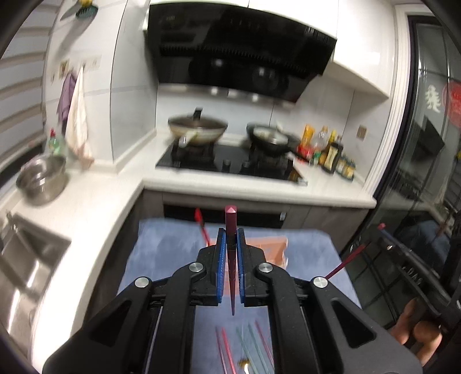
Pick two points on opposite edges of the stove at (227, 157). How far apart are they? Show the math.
Actual size ≈ 72.0 cm
Edges: (166, 150), (294, 166)
Size in the image = √((294 − 166)² + (166 − 150)²) = 129 px
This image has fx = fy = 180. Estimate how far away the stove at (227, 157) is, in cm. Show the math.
Depth = focal length × actual size ÷ size in the image = 180 × 72.0 ÷ 129 = 100.5 cm
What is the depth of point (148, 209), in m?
0.772
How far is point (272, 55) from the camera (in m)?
0.656
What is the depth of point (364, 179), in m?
0.977
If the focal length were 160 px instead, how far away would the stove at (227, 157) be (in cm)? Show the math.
Depth = focal length × actual size ÷ size in the image = 160 × 72.0 ÷ 129 = 89.3 cm
